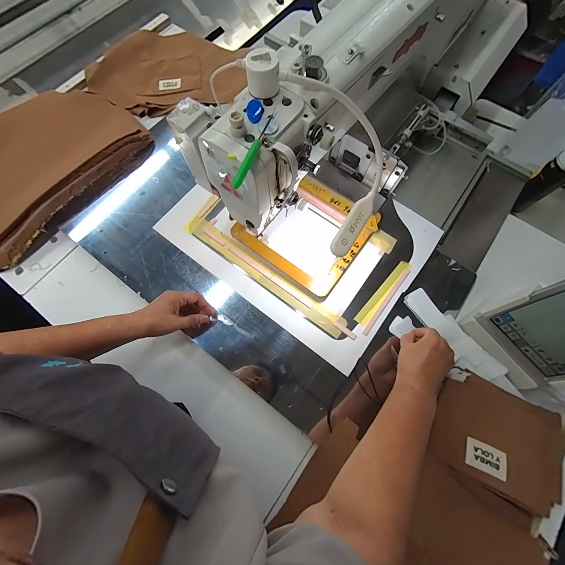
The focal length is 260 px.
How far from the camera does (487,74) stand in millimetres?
594

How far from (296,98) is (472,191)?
0.515m

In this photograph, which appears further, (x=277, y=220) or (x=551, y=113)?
(x=551, y=113)

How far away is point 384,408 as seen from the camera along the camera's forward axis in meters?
0.373

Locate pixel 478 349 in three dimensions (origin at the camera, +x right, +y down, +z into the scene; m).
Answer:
(0.372, 0.127, 0.485)

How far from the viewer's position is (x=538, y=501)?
1.328ft

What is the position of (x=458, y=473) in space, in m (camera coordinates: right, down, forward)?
(0.297, 0.322, 0.431)

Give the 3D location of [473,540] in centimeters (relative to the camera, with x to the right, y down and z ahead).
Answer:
(31.2, 42.1, 41.8)

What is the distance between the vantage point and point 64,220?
556 mm

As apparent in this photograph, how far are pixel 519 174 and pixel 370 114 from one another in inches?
15.95

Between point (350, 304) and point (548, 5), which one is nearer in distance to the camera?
point (350, 304)

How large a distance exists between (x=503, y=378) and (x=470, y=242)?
0.283 metres

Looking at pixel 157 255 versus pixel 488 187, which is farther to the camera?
pixel 488 187

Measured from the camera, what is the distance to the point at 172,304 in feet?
1.410

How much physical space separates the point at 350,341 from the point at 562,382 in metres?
0.336

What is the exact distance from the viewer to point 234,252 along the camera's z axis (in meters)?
0.543

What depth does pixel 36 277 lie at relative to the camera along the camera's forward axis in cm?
53.3

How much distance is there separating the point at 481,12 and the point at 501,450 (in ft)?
3.167

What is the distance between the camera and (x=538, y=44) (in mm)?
1449

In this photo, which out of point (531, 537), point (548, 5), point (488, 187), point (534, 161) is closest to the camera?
point (531, 537)

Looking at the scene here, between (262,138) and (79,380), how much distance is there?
0.322 meters

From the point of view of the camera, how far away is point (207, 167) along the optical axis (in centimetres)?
37.6

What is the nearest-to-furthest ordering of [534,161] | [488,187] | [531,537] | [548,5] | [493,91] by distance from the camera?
[531,537] < [488,187] < [534,161] < [548,5] < [493,91]
